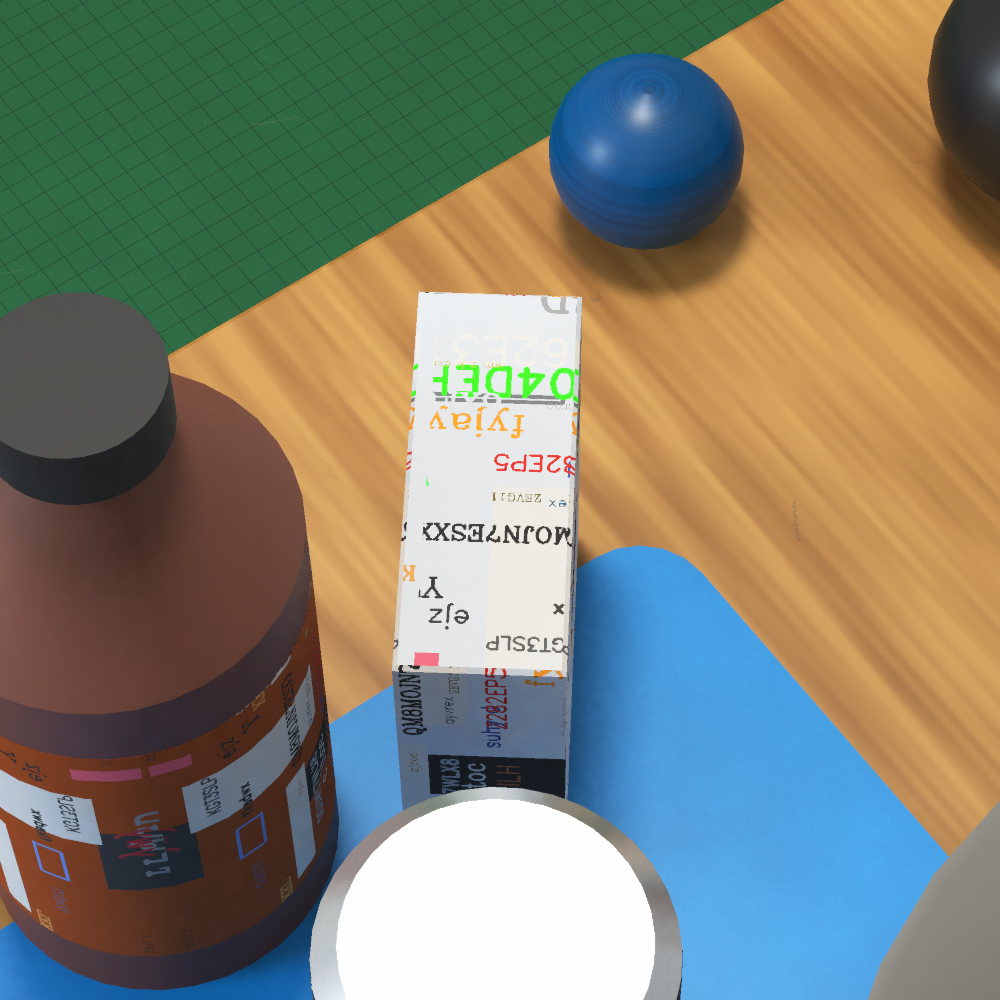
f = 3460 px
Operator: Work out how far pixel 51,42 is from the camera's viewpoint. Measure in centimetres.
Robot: 182.2cm
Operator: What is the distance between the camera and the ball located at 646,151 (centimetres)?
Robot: 68.5cm
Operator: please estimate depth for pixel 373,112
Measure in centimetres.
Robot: 179.5cm
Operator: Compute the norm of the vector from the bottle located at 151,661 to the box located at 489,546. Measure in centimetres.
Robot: 7.1cm
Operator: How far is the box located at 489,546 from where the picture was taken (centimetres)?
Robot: 58.2cm
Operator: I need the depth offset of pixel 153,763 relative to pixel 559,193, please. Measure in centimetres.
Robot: -14.7cm
